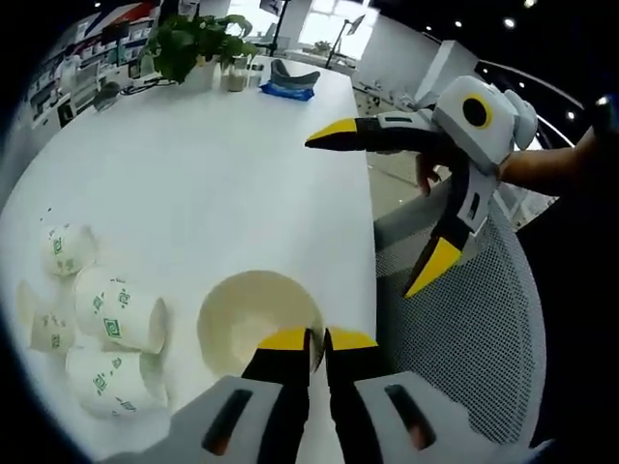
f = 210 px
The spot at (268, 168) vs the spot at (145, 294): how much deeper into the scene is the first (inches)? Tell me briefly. About 6.5in further away.
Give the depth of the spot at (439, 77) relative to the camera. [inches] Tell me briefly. 107.9in.
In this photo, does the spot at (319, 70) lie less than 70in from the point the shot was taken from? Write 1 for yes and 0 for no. 1
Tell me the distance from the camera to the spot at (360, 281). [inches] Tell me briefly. 9.5in or so.
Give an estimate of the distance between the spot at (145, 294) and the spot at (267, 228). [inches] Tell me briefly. Around 6.6in.
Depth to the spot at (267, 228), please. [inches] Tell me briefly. The spot at (267, 228) sits about 9.8in away.
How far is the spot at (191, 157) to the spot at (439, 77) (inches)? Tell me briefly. 190.5in or so.
